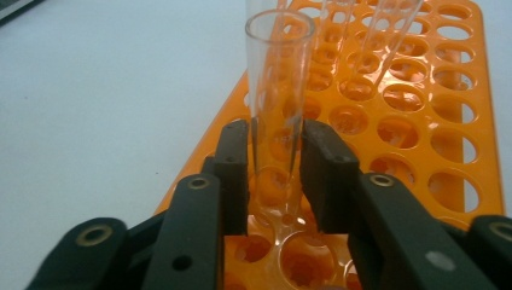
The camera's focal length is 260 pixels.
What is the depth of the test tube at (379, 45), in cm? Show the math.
True size ≈ 2.0 cm
Edge pixels: (364, 38), (395, 54)
Apparent size = √((395 − 364)² + (54 − 38)²) = 35 px
Distance from the camera = focal length × true size / apparent size = 260 × 2.0 / 35 = 14.9 cm
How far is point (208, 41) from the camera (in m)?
0.256
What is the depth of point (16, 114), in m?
0.216
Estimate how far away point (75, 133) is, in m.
0.199
